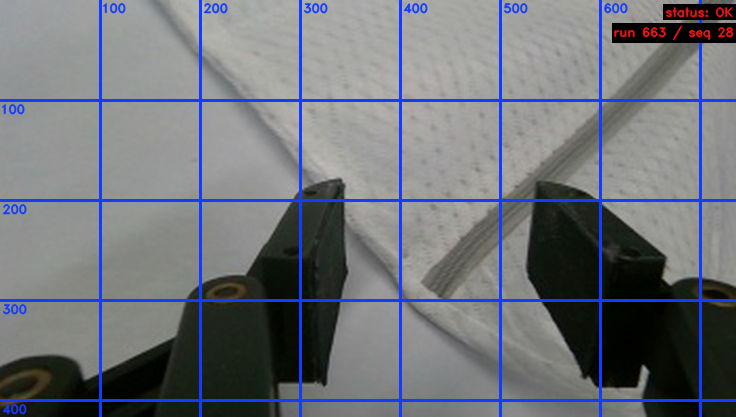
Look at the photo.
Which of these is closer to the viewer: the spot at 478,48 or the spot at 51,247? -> The spot at 51,247
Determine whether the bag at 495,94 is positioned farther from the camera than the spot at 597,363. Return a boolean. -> True
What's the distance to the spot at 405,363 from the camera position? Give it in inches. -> Around 5.1 inches
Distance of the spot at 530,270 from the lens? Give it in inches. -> Around 4.1 inches
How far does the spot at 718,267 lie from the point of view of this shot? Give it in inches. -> Around 7.2 inches
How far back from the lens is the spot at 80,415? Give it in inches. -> Around 2.3 inches
